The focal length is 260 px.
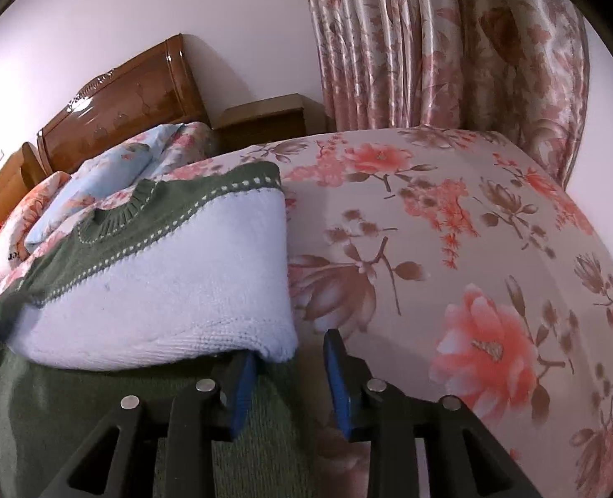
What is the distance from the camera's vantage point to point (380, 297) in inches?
5.63

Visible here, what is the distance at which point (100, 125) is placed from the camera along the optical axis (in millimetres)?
1148

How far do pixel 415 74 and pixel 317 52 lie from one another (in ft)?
3.998

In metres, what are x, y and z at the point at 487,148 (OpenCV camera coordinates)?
(0.243, -0.138, 0.259)

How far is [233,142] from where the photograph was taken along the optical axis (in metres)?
1.227

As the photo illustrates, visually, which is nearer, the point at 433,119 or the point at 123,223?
the point at 123,223

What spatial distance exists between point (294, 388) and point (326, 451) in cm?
3.5

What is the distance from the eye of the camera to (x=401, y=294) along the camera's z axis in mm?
142

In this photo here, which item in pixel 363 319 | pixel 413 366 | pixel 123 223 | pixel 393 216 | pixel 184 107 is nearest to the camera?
pixel 413 366

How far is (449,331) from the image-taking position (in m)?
0.121

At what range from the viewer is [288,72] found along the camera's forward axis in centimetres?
126.0

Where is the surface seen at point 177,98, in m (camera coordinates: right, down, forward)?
(-0.744, -0.913, 1.187)

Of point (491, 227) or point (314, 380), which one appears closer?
point (314, 380)

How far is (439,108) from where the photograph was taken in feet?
0.942

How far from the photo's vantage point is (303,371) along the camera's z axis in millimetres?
119

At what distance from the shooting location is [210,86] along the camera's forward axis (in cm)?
126.1

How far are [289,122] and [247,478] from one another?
1.332 metres

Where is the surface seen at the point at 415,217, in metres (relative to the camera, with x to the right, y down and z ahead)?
(0.084, -0.025, 0.184)

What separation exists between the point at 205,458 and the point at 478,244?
198 millimetres

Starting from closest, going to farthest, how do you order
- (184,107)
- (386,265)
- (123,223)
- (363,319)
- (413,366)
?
(413,366), (363,319), (386,265), (123,223), (184,107)

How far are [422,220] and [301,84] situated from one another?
1.507m

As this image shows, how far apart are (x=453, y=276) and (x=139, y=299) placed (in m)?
0.208

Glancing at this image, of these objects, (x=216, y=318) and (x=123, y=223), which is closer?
(x=216, y=318)
